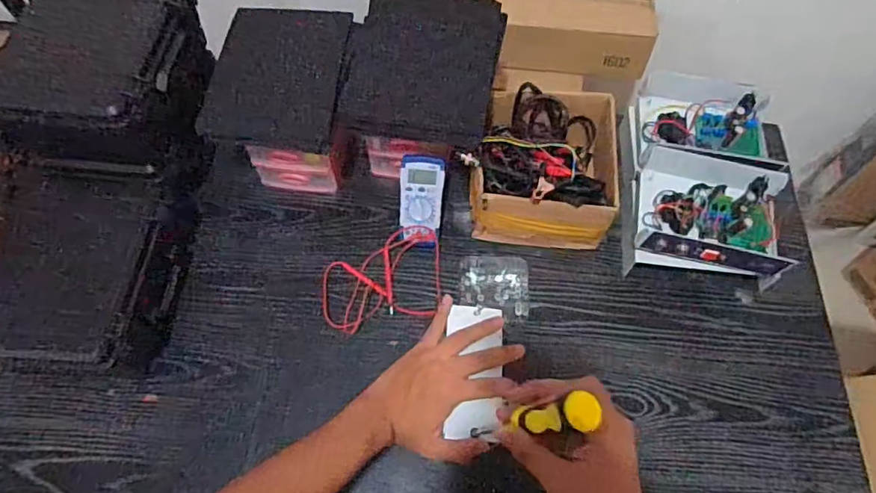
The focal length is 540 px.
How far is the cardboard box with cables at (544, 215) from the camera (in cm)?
84.2
